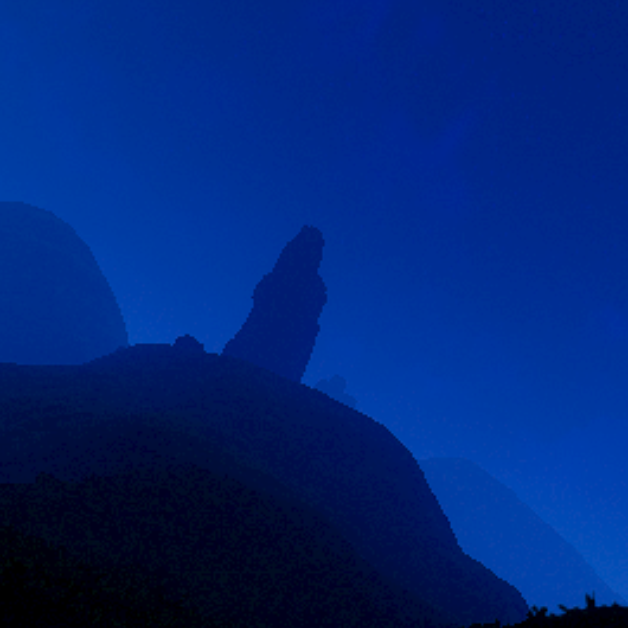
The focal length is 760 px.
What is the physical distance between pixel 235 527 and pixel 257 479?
1668 centimetres

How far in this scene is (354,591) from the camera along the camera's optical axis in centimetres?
3942

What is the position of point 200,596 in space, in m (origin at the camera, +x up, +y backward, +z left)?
(-10.65, -28.11, 4.37)

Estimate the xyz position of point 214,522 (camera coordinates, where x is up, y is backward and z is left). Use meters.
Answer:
(-10.34, -37.35, 5.00)

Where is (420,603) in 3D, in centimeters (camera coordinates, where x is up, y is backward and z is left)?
(-1970, -4956, -721)

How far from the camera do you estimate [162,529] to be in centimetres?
3477

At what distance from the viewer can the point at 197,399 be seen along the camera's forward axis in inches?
2905

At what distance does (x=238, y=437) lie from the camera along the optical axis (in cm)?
6543

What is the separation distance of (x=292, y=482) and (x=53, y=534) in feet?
116

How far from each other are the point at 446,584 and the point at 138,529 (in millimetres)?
36664

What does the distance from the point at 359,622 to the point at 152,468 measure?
14477 millimetres

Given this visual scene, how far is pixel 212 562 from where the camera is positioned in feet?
110

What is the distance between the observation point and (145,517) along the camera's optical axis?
34.9 m

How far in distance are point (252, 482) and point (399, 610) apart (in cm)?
1489

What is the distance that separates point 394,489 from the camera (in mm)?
74915

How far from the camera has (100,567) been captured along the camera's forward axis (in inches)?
977

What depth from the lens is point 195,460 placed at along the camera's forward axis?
48.8m
